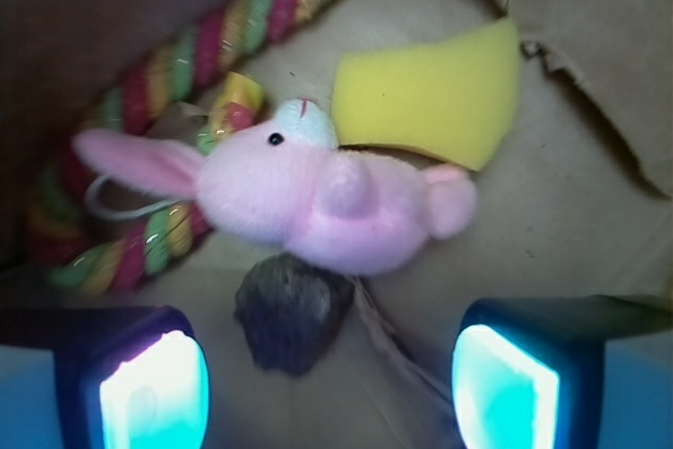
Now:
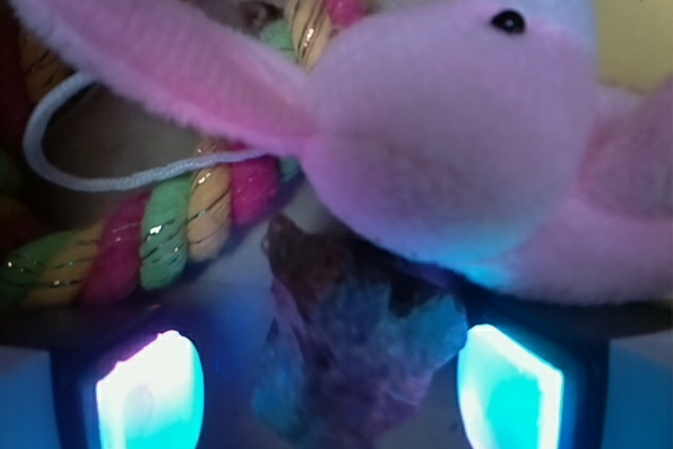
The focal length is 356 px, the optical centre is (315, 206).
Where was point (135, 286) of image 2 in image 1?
[142, 272]
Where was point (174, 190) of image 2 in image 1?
[161, 216]
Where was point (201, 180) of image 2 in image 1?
[174, 210]
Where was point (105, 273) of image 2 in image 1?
[127, 263]
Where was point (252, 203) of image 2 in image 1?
[201, 221]
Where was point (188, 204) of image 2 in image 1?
[168, 223]
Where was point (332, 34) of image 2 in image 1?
[231, 131]
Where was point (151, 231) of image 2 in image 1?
[149, 239]
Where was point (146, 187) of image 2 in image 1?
[146, 217]
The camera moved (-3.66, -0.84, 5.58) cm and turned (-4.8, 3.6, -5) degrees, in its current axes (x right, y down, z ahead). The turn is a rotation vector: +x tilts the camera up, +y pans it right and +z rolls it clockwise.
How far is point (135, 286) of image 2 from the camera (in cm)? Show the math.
Match in image 1: (142, 272)
Lens distortion: small
Corrected for the turn = (142, 272) rotated by (4.8, -3.6, 5) degrees = (111, 227)
Parallax in y = 227 - 286 = -59 px
Pixels from centre = 227 - 206 = 21 px
Depth = (focal length × move down - pixels from centre × move ahead) / parallax = (356 × (-0.84) - 21 × 5.58) / (-59) = (-299.04 - 117.18) / (-59) = -416.22 / (-59) = 7.1 cm
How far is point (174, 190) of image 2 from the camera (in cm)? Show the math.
Match in image 1: (161, 216)
Lens distortion: small
Corrected for the turn = (161, 216) rotated by (4.8, -3.6, 5) degrees = (134, 171)
Parallax in x = 134 - 174 = -40 px
Pixels from centre = 134 - 315 = -181 px
Depth = (focal length × move right - pixels from centre × move ahead) / parallax = (356 × (-3.66) - (-181) × 5.58) / (-40) = (-1302.96 - (-1009.98)) / (-40) = -292.98 / (-40) = 7.3 cm
